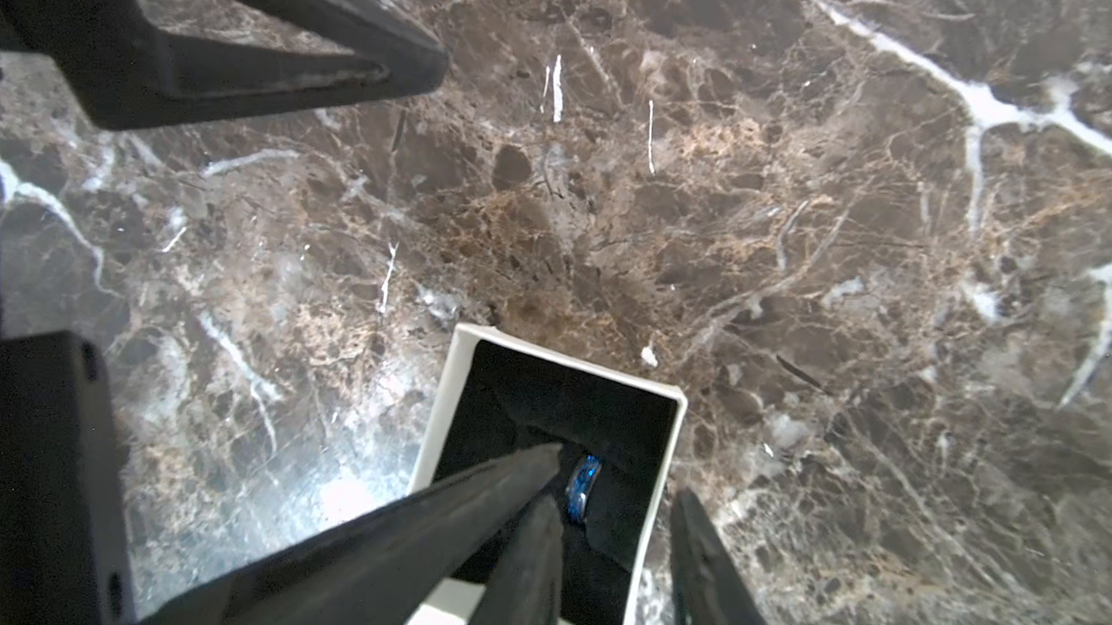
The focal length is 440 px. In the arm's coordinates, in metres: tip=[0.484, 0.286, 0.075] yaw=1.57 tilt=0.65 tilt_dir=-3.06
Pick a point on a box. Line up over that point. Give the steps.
Box: at (521, 394)
Going straight down, the gripper lands at: (625, 459)
Error right in the image: about -0.037 m
Error up in the image: about 0.020 m
Image right, in the arm's axes = (cos(yaw), sin(yaw)) = (cos(1.57), sin(1.57)) = (0.001, 1.000)
Image up, in the arm's axes = (-sin(yaw), cos(yaw)) = (-1.000, 0.001)
Move = error right * image right + error up * image up = -0.037 * (0.001, 1.000) + 0.020 * (-1.000, 0.001) = (-0.020, -0.037) m
New position = tip + move = (0.484, 0.286) + (-0.020, -0.037) = (0.464, 0.249) m
Length of the move = sqrt((-0.020)^2 + (-0.037)^2) = 0.042 m
Already lined up (within 0.02 m)? 0.042 >= 0.02, so no
